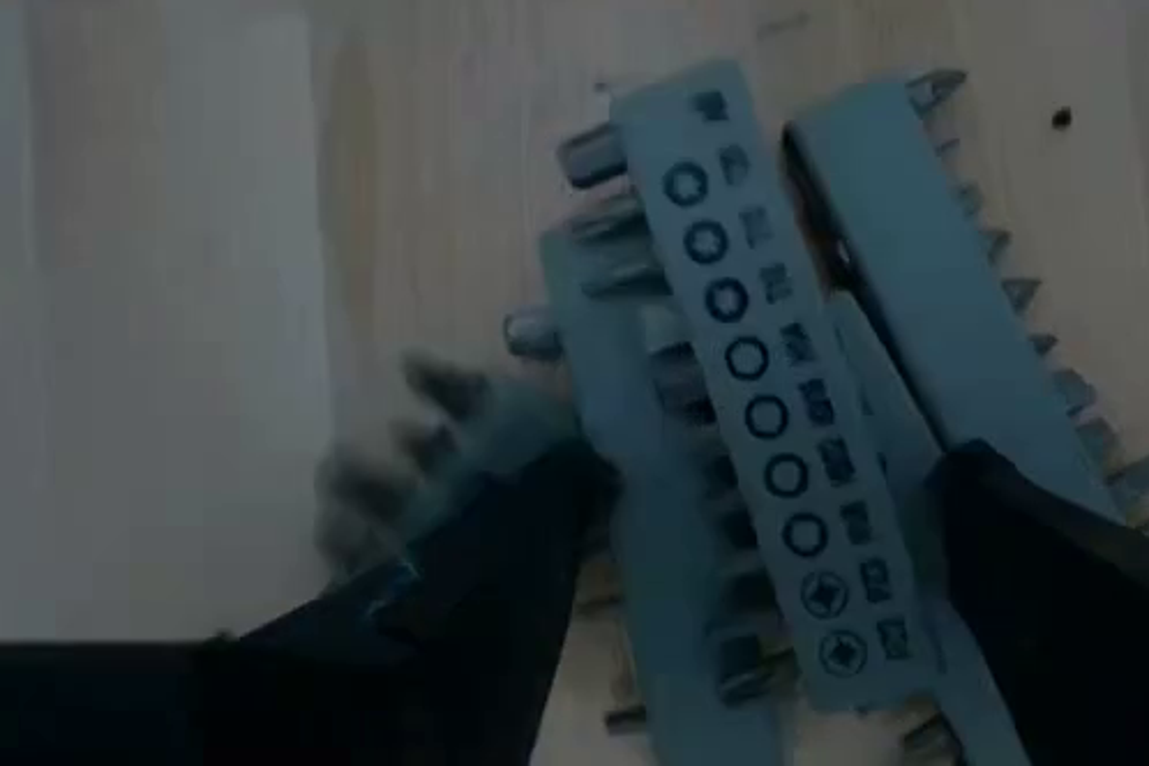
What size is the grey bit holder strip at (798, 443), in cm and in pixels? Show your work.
Physical size ≈ 8.8 cm
Edges: (672, 79), (888, 702)
Size in the image = sqrt((888 - 672)^2 + (702 - 79)^2) = 659 px
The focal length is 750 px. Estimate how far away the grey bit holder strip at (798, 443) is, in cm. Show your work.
Distance = focal length * physical size / size in the image = 750 * 8.8 / 659 = 10.0 cm
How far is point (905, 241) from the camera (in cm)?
11.0
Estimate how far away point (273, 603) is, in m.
0.114
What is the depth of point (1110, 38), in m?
0.120
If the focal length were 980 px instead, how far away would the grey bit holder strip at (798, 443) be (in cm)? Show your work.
Distance = focal length * physical size / size in the image = 980 * 8.8 / 659 = 13.1 cm
